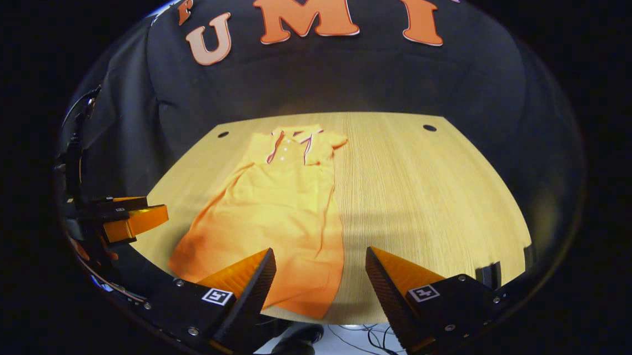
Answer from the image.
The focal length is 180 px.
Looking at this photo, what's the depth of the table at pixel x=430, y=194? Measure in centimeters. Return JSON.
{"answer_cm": 29.3}
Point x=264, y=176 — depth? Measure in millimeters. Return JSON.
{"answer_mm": 394}
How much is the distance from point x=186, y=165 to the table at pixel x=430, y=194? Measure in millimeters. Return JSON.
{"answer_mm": 721}
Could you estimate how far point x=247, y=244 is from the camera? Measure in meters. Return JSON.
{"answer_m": 0.252}
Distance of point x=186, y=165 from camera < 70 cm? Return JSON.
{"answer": true}
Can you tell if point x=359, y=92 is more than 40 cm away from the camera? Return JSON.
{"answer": true}
